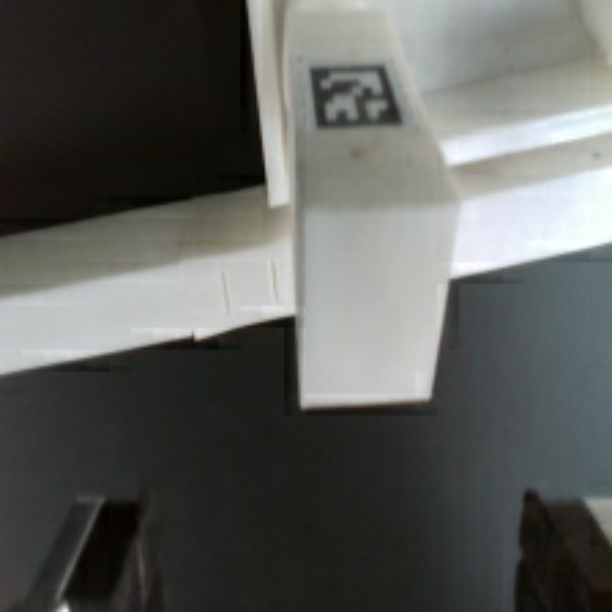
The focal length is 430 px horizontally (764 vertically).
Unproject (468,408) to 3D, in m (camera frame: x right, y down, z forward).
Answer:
(0.089, 0.034, 0.243)

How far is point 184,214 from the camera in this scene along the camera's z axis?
0.606 feet

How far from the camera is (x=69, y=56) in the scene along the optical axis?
0.168 metres

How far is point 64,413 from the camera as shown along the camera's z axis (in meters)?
0.227

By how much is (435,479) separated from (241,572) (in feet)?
0.417

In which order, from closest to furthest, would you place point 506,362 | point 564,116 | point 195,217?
point 564,116
point 195,217
point 506,362

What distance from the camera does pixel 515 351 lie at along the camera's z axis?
232 mm

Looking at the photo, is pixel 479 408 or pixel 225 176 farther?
pixel 479 408

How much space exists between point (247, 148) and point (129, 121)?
48 millimetres

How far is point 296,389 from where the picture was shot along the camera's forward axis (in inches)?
9.12

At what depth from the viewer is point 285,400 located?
0.764 ft

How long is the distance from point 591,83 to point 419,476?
0.148 meters

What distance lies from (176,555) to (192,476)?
0.138 ft

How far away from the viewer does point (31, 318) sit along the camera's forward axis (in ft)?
0.557

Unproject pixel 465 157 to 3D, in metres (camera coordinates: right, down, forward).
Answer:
(0.058, -0.030, 0.161)

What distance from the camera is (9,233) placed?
0.628 ft

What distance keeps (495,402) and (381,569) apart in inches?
3.88

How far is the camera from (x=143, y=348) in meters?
0.217

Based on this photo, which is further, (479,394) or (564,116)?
(479,394)

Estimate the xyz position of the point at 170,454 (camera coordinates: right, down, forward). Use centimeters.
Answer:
(-7.8, 4.8, 24.1)

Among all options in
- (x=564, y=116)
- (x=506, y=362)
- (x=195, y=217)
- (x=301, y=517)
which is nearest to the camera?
(x=564, y=116)

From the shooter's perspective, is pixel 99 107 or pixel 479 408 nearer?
pixel 99 107

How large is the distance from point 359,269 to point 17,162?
0.538 feet
